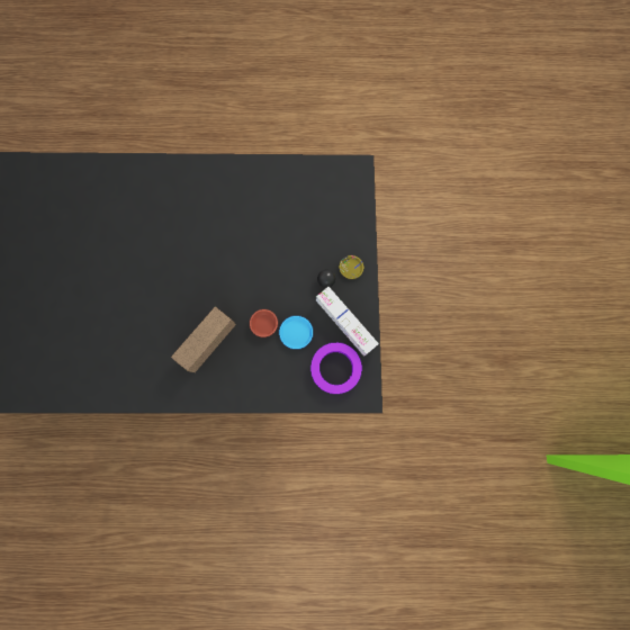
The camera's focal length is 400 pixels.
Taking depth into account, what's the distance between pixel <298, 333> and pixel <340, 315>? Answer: 10.7 centimeters
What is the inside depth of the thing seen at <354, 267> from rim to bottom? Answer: 0.7 centimeters
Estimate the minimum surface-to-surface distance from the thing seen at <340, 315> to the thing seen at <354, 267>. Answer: 5.2 centimeters
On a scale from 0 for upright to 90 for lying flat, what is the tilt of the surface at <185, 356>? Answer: 90°
